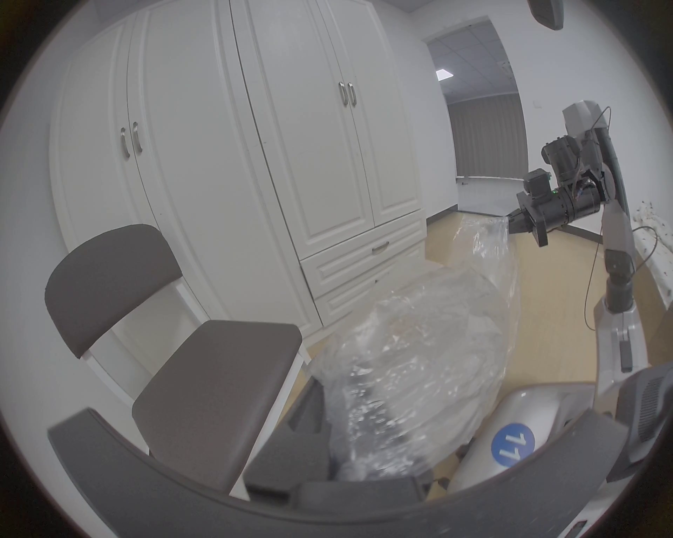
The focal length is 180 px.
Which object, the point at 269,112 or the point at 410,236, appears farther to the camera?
the point at 410,236

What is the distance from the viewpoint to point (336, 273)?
0.792 meters

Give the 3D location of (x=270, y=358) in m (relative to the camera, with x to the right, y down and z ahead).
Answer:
(-0.127, 0.171, 0.317)

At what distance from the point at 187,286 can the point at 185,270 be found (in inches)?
2.14

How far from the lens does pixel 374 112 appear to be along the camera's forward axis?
0.652 meters

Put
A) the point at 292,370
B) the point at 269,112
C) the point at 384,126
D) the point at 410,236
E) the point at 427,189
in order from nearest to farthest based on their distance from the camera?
the point at 292,370, the point at 269,112, the point at 384,126, the point at 410,236, the point at 427,189

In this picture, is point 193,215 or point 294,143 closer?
point 193,215

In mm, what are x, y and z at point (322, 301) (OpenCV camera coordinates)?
(-63, 143, 810)

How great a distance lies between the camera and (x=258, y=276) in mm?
633

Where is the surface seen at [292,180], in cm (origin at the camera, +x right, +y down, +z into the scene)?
(-15.3, -31.4, 59.3)

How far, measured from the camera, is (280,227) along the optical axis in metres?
0.622

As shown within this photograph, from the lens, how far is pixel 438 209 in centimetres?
198.5

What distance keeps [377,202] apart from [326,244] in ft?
1.059

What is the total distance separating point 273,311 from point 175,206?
1.700 ft

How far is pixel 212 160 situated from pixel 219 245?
0.274 meters

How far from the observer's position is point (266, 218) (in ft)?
1.930

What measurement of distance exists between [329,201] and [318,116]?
33.6 centimetres

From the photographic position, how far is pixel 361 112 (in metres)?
0.625

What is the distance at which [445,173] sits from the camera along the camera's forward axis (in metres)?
1.902

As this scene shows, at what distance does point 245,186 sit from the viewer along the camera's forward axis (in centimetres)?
52.1

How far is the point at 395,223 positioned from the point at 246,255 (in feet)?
2.336

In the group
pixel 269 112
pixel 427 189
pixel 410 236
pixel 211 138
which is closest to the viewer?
pixel 211 138

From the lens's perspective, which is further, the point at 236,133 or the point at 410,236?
the point at 410,236
